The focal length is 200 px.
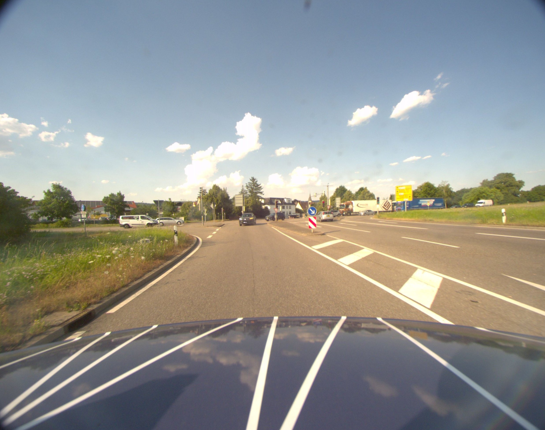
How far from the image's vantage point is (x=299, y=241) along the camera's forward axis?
36.2 ft

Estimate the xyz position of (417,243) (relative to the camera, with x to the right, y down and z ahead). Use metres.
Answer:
(6.38, 1.25, 8.73)

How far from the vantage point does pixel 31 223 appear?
1581 centimetres

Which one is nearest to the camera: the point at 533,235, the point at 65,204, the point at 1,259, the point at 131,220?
the point at 1,259

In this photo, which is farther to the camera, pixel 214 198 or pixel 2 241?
pixel 214 198

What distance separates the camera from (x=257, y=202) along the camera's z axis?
79.9 meters

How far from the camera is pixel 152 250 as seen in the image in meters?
8.03

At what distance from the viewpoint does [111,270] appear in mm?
5603

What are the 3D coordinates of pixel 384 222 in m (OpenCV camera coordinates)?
(12.77, 0.82, 22.56)

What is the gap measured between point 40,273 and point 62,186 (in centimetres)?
5963

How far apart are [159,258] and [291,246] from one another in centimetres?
549

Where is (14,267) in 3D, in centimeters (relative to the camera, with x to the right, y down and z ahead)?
(-695, 142, 553)

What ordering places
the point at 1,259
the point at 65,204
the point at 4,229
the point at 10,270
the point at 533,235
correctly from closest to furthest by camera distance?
the point at 10,270 < the point at 1,259 < the point at 533,235 < the point at 4,229 < the point at 65,204

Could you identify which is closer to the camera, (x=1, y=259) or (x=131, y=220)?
(x=1, y=259)

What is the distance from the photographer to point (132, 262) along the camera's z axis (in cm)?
596

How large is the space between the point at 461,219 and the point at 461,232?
7909mm

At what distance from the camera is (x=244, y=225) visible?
27.7 metres

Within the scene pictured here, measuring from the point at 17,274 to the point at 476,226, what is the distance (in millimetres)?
21962

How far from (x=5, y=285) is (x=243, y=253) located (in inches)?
234

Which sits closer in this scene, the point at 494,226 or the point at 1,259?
the point at 1,259

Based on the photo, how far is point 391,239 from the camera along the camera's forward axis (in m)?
10.4

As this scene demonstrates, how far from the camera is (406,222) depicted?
2110cm

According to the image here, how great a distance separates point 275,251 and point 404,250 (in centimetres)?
505
